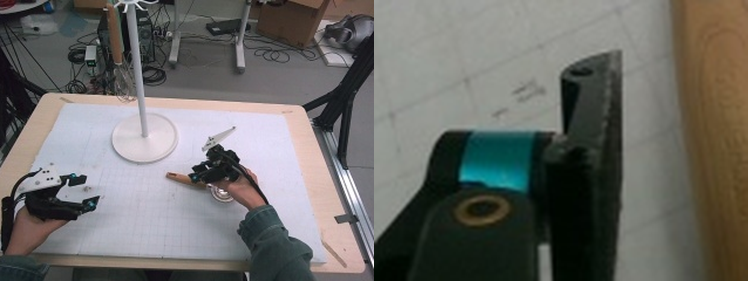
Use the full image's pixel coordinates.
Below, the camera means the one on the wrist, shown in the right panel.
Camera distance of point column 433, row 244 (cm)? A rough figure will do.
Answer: 7cm
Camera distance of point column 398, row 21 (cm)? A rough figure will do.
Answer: 20cm
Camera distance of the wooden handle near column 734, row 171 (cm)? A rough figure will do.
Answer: 13cm
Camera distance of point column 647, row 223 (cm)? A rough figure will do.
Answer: 15cm
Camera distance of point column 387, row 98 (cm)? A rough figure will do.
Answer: 19cm
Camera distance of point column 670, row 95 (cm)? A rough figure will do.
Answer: 16cm
